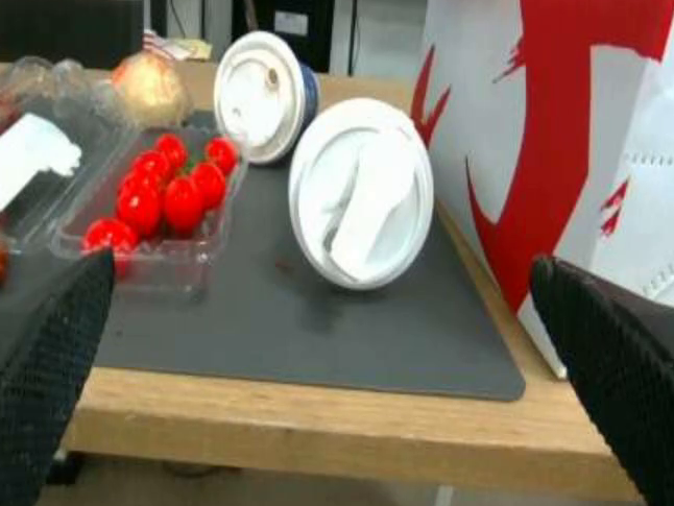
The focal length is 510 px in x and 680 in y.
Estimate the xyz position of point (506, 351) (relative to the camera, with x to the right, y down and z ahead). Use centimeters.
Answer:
(9.8, 4.3, 31.1)

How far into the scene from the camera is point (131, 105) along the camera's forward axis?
0.507 metres

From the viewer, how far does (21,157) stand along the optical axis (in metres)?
0.345

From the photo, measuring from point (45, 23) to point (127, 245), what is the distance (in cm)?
52.5

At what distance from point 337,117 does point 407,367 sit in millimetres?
116

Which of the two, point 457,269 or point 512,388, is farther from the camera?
point 457,269

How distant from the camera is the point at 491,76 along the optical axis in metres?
0.345

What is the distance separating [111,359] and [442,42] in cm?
31.0

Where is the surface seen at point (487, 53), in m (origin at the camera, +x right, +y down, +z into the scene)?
(0.099, -0.099, 0.349)

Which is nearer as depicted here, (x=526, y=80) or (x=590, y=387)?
(x=590, y=387)

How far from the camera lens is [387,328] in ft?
1.034

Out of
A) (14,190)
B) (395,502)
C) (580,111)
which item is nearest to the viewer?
(580,111)

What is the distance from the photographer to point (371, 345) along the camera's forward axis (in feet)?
0.986

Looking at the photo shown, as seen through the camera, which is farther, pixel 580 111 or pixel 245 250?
pixel 245 250

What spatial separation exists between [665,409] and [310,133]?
0.247 meters

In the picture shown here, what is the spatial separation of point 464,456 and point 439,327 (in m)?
0.076

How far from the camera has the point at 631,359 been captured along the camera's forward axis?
95 millimetres

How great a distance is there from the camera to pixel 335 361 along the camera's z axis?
11.22 inches

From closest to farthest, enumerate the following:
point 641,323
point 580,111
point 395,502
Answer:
point 641,323 < point 580,111 < point 395,502

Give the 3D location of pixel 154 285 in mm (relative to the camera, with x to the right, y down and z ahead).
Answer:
(-111, 15, 301)

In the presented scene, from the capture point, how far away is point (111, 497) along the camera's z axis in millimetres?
1102

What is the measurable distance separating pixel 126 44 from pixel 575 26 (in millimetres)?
628

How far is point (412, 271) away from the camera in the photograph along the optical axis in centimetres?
36.9
